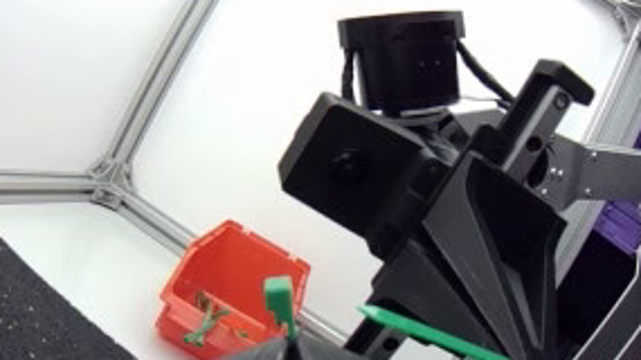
Input: Estimate how far from the lens pixel [538, 358] is. Answer in meters. Return JSON.
Output: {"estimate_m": 0.122}
Input: is pixel [493, 268] more distant from the lens than pixel [259, 264]
Return JSON.
Output: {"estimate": false}
Input: camera to pixel [95, 295] longer than camera to pixel [500, 142]? Return JSON.
Output: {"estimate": true}
Input: Which one's nearer, pixel [394, 223] or pixel [617, 138]? Return JSON.
Output: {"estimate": "pixel [394, 223]"}
Input: How much distance lies between pixel [500, 142] and pixel [95, 295], point to point (meters)? Return JSON.
Output: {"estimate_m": 0.538}
